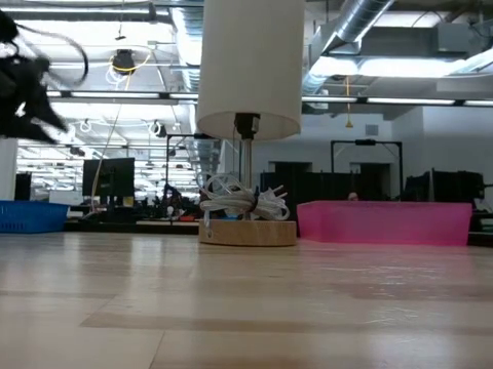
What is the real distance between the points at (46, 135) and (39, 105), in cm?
6.0
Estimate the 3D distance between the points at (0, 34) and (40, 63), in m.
0.107
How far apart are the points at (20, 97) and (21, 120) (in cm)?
5.6
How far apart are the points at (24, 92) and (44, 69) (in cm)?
4.4
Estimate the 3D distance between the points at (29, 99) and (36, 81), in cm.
5.1
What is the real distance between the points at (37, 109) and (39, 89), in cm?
3.0
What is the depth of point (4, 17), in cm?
51.4
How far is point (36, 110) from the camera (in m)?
0.502
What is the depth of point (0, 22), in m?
0.509
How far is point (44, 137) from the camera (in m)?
0.558
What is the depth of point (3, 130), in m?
0.534
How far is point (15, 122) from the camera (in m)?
0.538
